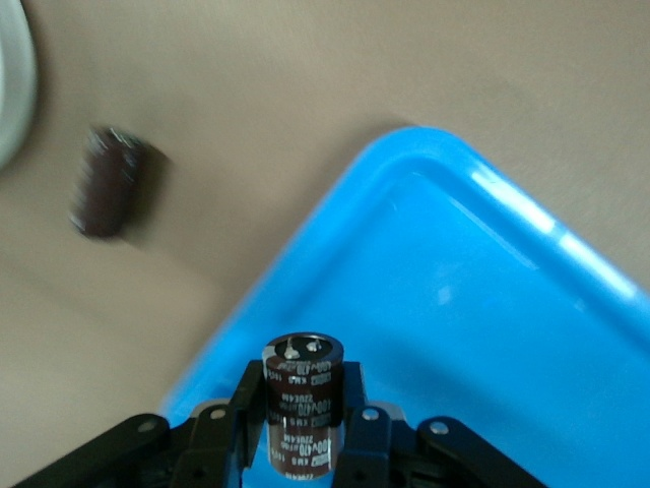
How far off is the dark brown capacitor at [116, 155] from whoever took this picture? I'd say 21.3 cm.
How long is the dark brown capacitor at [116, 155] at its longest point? I make the dark brown capacitor at [116, 155] about 6.1 cm.
